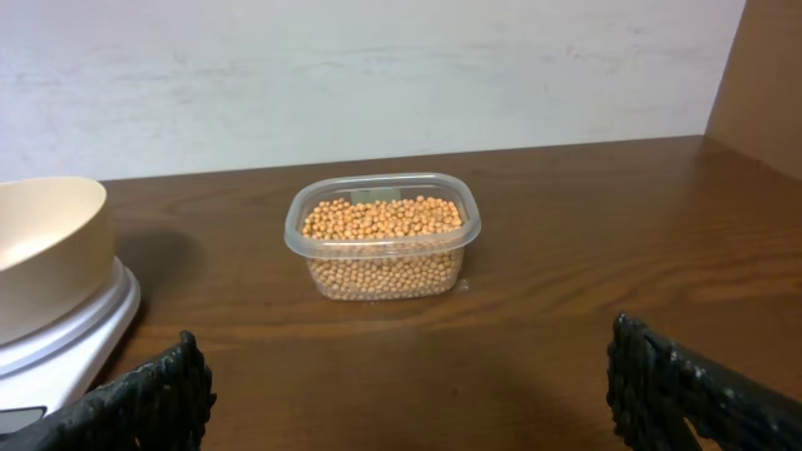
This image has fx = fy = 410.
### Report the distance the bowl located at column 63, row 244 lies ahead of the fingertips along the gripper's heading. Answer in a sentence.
In the pointing direction, the distance still to close between the jaws and the bowl located at column 63, row 244 is 16.4 centimeters.

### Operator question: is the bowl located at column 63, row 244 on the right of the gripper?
No.

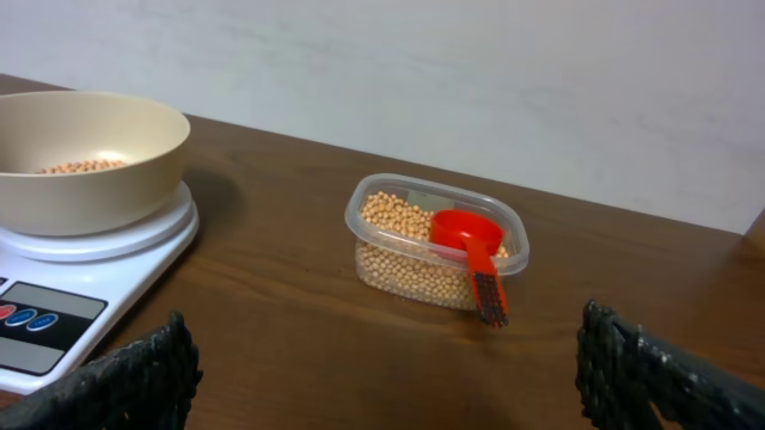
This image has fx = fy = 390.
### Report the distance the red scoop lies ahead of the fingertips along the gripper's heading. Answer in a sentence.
In the pointing direction, the distance still to close between the jaws and the red scoop is 25.4 centimeters.

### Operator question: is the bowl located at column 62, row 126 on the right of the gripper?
No.

